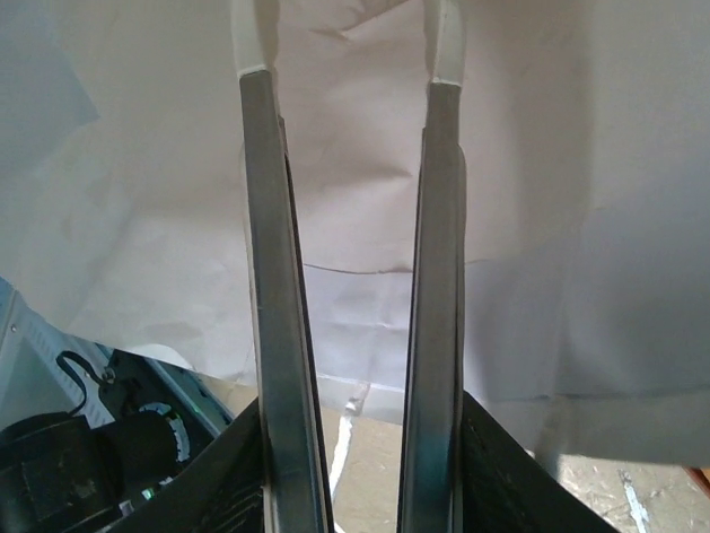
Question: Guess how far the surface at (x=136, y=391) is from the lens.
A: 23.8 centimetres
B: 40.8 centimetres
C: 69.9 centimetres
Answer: B

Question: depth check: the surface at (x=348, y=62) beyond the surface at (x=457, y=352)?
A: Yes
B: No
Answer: A

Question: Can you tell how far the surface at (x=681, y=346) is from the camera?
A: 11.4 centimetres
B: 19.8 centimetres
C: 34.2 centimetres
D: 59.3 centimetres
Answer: B

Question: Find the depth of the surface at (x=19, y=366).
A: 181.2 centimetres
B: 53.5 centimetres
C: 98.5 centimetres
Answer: B

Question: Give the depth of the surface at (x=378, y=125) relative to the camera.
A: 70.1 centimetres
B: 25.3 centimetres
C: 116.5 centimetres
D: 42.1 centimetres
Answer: B

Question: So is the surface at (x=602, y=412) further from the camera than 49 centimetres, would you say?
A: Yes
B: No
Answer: B

